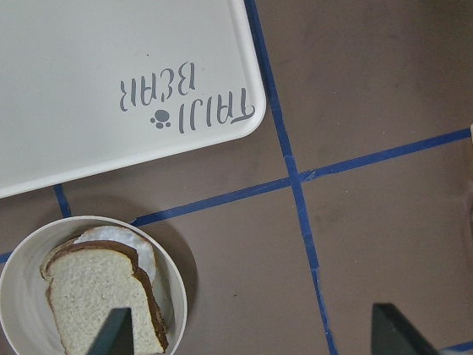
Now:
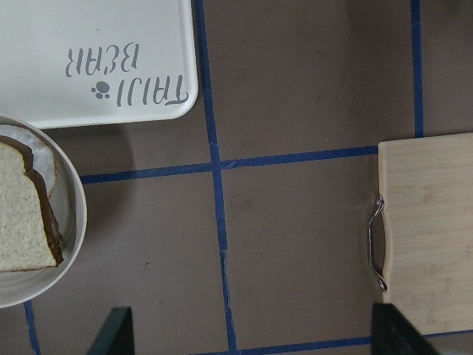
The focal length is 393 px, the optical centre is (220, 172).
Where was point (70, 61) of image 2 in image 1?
[123, 94]
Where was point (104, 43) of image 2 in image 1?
[156, 68]
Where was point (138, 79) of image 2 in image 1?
[198, 101]
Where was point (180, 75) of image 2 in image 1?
[242, 88]
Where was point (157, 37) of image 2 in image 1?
[212, 52]
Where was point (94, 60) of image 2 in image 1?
[148, 88]
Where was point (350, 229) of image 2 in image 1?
[451, 224]
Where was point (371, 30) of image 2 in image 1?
[445, 3]
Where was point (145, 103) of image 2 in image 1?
[210, 125]
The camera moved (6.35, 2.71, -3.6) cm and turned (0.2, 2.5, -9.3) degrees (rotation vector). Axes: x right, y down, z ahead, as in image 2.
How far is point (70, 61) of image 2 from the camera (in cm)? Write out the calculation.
Same point in image 1: (123, 94)
Lens distortion: small
With the camera's turn undone = (123, 94) rotated by (-0.2, -2.5, 9.3) degrees = (119, 78)
Disparity in x = 119 − 70 = 49 px
Pixels from centre = 119 − 220 = -101 px
Depth = (focal length × move right − pixels from centre × move ahead) / disparity = (393 × 6.35 − (-101) × (-3.6)) / 49 = (2495.55 − 363.6) / 49 = 2131.95 / 49 = 43.5 cm
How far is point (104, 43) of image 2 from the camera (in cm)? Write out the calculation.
Same point in image 1: (156, 68)
Lens distortion: small
With the camera's turn undone = (156, 68) rotated by (-0.2, -2.5, 9.3) degrees = (156, 58)
Disparity in x = 156 − 104 = 52 px
Pixels from centre = 156 − 220 = -64 px
Depth = (focal length × move right − pixels from centre × move ahead) / disparity = (393 × 6.35 − (-64) × (-3.6)) / 52 = (2495.55 − 230.4) / 52 = 2265.15 / 52 = 43.6 cm
